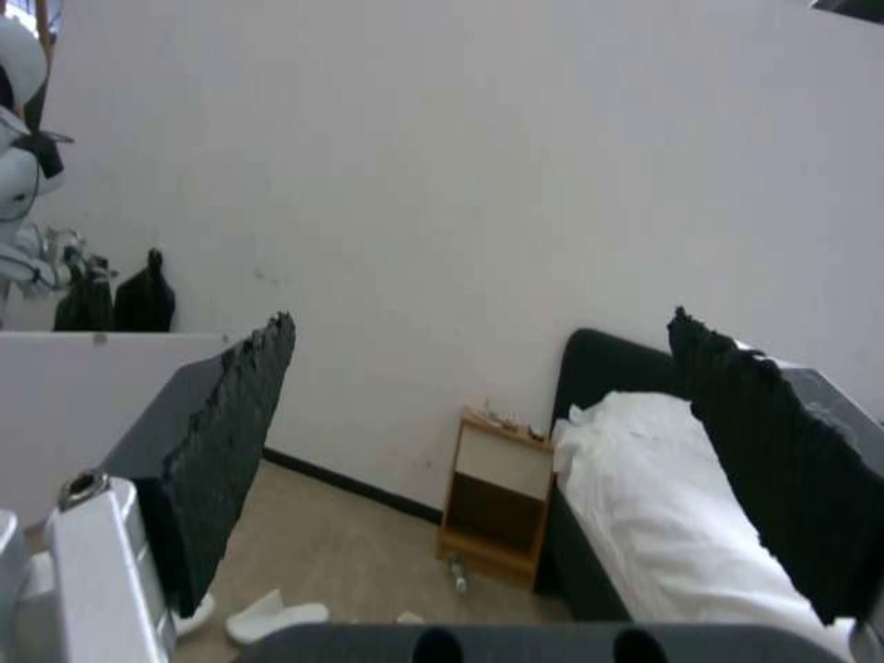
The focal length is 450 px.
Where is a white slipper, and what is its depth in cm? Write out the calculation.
Pixel: (268, 615)
Edges: (226, 627), (305, 604)
Span in the image = √((305 − 226)² + (627 − 604)²) = 82 px
Physical span ≈ 21.0 cm
Distance from the camera = focal length × physical span ÷ span in the image = 450 × 21.0 ÷ 82 = 115.2 cm
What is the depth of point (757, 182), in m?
1.973
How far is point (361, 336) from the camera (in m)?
2.153
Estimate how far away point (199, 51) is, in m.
2.179
